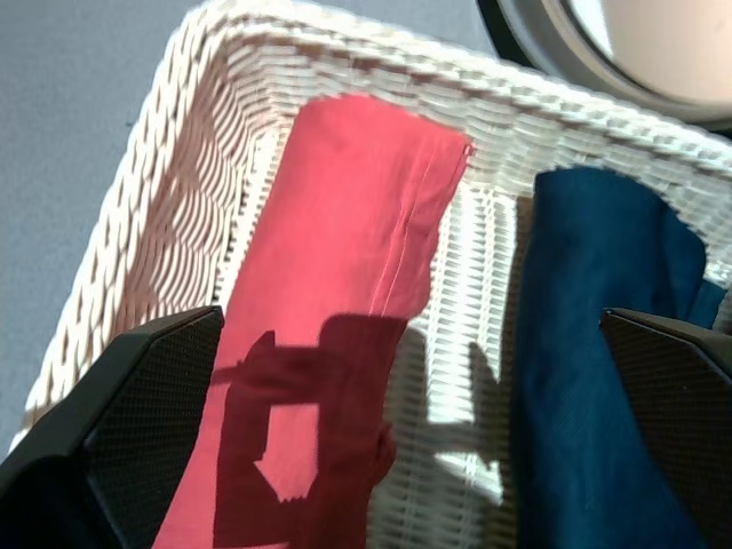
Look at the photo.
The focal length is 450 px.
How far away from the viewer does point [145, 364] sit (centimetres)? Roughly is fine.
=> Around 8cm
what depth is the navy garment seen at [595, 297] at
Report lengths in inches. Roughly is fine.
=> Around 8in
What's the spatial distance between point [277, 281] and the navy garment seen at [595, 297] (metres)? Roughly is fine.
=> Around 0.14m
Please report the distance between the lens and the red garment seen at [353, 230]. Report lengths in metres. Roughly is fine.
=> Around 0.19m
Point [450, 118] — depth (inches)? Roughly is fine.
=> Around 9in
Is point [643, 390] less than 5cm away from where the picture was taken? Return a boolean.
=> False
